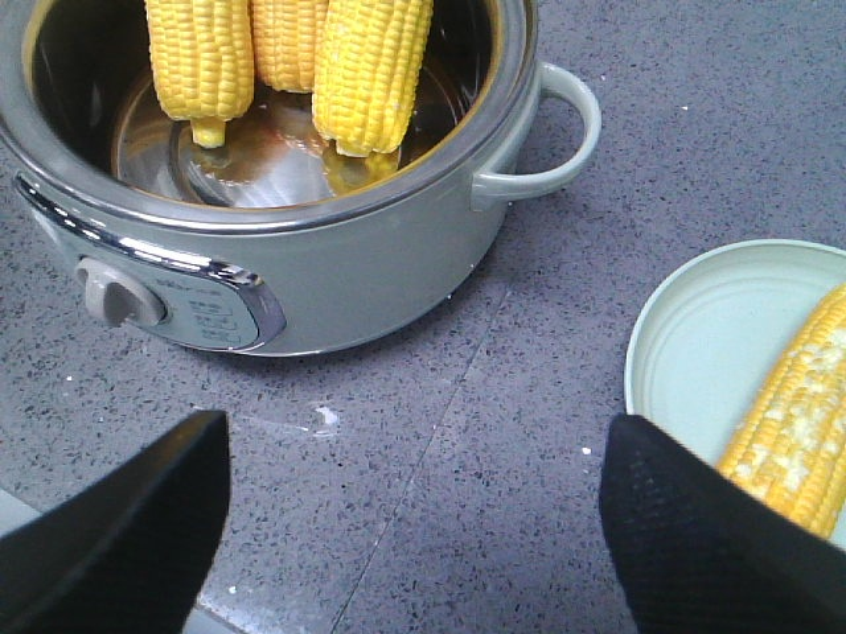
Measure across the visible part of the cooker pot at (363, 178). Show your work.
Actual size: about 22.3 cm
Edges: (13, 178), (573, 178)
Size in pixels = 573 - 13 = 560 px
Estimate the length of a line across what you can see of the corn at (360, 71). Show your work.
Actual size: about 4.9 cm
Edges: (316, 62), (417, 83)
Size in pixels = sqrt((417 - 316)^2 + (83 - 62)^2) = 103 px
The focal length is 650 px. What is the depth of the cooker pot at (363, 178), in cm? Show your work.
Distance = focal length * actual size / size in pixels = 650 * 22.3 / 560 = 25.9 cm
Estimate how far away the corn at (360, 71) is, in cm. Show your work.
Distance = focal length * actual size / size in pixels = 650 * 4.9 / 103 = 30.9 cm
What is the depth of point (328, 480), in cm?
32.7
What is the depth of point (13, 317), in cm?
36.0
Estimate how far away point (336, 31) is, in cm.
30.7
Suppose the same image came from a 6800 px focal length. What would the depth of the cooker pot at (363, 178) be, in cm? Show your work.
Distance = focal length * actual size / size in pixels = 6800 * 22.3 / 560 = 270.8 cm
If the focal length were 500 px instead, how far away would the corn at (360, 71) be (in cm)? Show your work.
Distance = focal length * actual size / size in pixels = 500 * 4.9 / 103 = 23.8 cm
